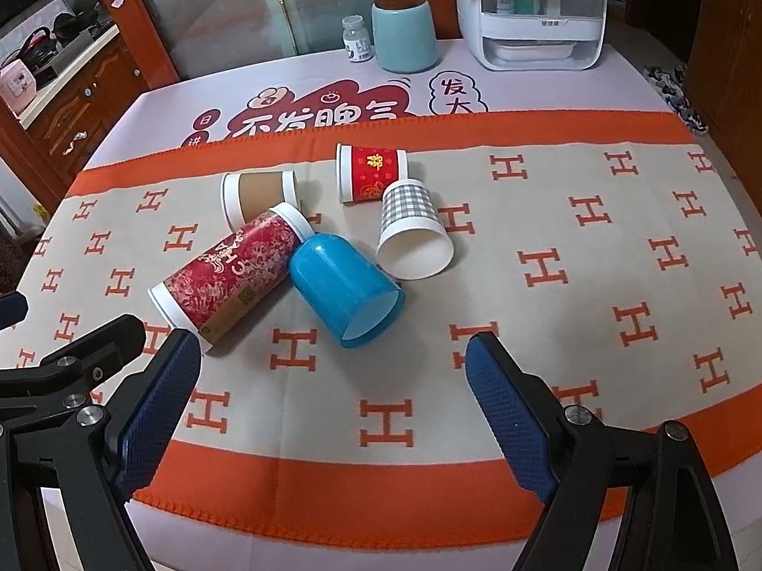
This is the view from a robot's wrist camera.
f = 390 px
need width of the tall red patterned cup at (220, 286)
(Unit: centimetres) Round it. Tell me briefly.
7 centimeters or so.
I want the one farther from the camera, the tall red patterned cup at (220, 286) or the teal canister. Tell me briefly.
Farther: the teal canister
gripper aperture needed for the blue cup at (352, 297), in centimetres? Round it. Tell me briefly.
Best guess: 7 centimeters.
